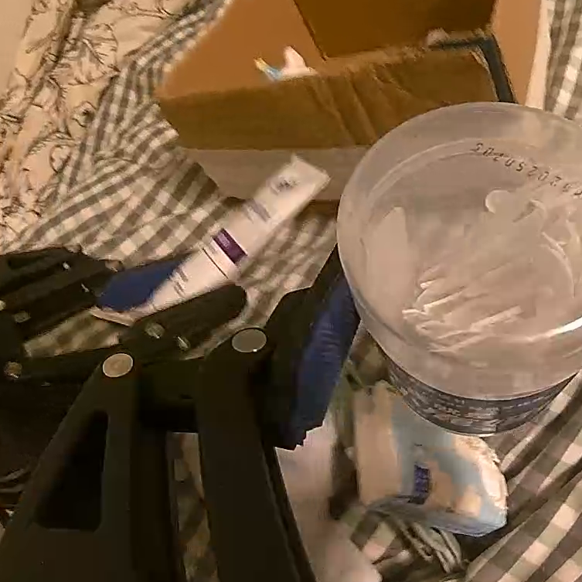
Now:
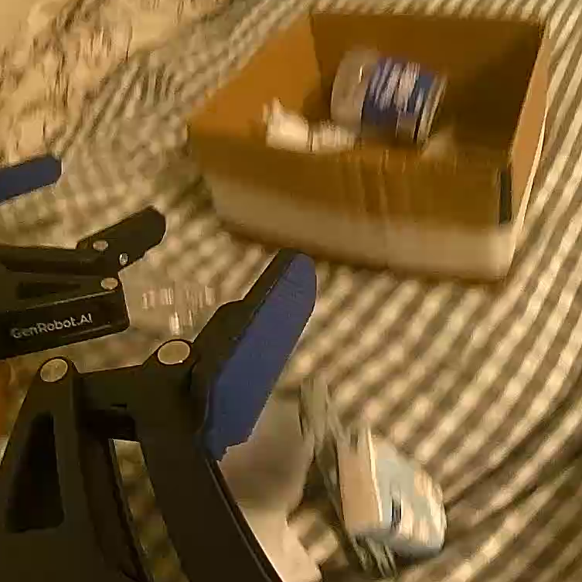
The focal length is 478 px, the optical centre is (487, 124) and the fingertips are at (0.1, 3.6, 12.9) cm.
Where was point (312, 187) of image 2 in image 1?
[290, 124]
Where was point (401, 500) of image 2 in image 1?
[431, 467]
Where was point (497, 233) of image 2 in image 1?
[499, 120]
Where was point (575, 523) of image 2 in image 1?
out of view
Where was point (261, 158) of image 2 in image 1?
[230, 107]
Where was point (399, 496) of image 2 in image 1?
[428, 463]
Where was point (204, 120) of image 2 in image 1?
[174, 90]
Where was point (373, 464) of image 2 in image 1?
[392, 428]
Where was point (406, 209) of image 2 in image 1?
[390, 119]
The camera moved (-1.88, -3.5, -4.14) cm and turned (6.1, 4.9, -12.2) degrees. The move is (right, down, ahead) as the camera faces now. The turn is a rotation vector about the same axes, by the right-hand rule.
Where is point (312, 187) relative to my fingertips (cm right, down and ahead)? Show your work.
Same point in image 1: (290, 124)
Lens distortion: large, but it mostly cancels out here
With the camera's turn undone = (290, 124) rotated by (-6.1, -4.9, 12.2) degrees = (240, 128)
Parallax in x = 240 - 312 = -72 px
Pixels from centre = 240 - 487 = -247 px
Depth = (focal length · move right - pixels from centre · move ahead) / parallax = (478 · (-1.88) - (-247) · (-4.14)) / (-72) = (-898.64 - 1022.58) / (-72) = -1921.22 / (-72) = 26.7 cm
Right of the camera ≈ -10.3 cm
Down from the camera ≈ 3.7 cm
From the fingertips = (right, down, depth) - fingertips = (-10.3, 3.7, 26.7) - (0.1, 3.6, 12.9) = (-10.4, 0.1, 13.8) cm
Is that point where the fingertips would close? no
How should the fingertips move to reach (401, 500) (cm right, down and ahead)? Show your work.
Same point in image 1: (431, 467)
Lens distortion: large, but it mostly cancels out here
With the camera's turn undone = (431, 467) rotated by (-6.1, -4.9, 12.2) degrees = (297, 532)
Parallax in x = 297 - 401 = -104 px
Pixels from centre = 297 - 487 = -190 px
Depth = (focal length · move right - pixels from centre · move ahead) / parallax = (478 · (-1.88) - (-190) · (-4.14)) / (-104) = (-898.64 - 786.6) / (-104) = -1685.24 / (-104) = 16.2 cm
Right of the camera ≈ -3.9 cm
Down from the camera ≈ 16.8 cm
From the fingertips = (right, down, depth) - fingertips = (-3.9, 16.8, 16.2) - (0.1, 3.6, 12.9) = (-4.0, 13.2, 3.3) cm
Is that point where the fingertips would close? no
